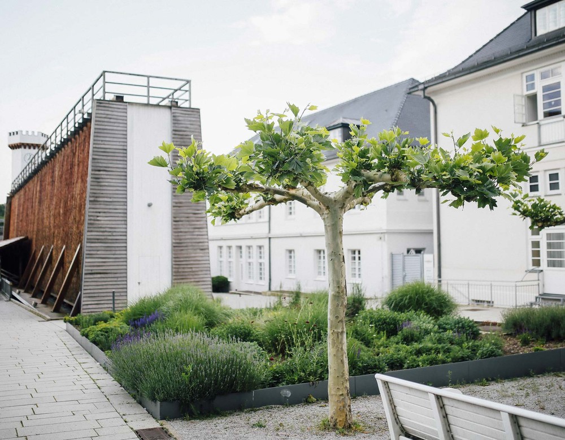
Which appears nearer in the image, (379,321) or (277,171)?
(277,171)

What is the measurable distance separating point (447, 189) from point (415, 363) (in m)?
3.99

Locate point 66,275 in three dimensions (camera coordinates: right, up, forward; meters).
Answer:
(-6.73, -1.72, 17.75)

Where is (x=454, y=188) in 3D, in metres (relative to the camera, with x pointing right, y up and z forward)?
(1.56, 0.29, 5.14)

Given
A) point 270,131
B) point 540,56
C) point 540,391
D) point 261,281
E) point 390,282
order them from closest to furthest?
point 270,131
point 540,391
point 540,56
point 390,282
point 261,281

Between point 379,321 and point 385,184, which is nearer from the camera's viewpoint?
point 385,184

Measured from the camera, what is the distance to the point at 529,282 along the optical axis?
18.2m

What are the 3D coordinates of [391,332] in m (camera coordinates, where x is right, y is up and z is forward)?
(2.00, -2.07, 10.45)

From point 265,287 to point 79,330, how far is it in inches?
786

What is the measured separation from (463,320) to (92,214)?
438 inches

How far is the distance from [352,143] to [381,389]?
7.62 ft

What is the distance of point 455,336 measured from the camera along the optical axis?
9.89 metres

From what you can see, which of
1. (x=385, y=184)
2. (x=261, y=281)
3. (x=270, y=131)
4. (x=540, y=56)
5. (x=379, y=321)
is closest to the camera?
(x=270, y=131)

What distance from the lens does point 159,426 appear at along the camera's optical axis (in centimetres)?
622

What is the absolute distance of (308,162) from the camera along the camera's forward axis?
203 inches

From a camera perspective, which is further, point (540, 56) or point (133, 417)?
point (540, 56)

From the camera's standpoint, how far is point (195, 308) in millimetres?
11383

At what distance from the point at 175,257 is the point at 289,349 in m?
9.56

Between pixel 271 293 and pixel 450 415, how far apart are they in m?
22.9

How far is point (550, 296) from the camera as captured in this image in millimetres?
17547

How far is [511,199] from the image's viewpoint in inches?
214

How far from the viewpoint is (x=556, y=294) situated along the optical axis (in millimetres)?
17516

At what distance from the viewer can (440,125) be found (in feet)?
71.0
